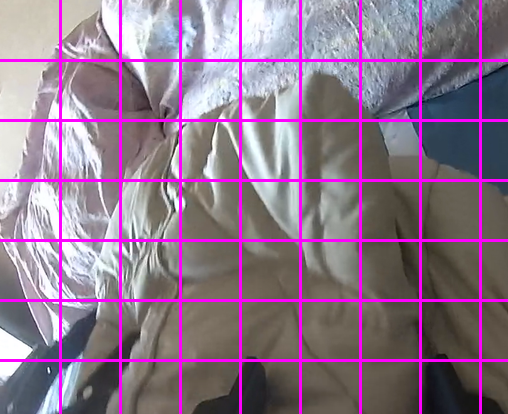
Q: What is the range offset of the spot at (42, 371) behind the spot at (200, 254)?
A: 2.4 inches
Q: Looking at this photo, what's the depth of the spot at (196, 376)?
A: 5.1 inches
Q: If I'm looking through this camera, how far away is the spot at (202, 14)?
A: 14.3 inches
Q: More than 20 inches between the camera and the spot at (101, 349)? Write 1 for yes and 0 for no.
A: 0
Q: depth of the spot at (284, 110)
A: 5.8 inches
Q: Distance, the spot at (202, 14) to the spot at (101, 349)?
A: 12.6 inches
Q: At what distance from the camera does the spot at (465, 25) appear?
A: 9.7 inches
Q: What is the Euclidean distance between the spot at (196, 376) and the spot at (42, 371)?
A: 7.0 inches
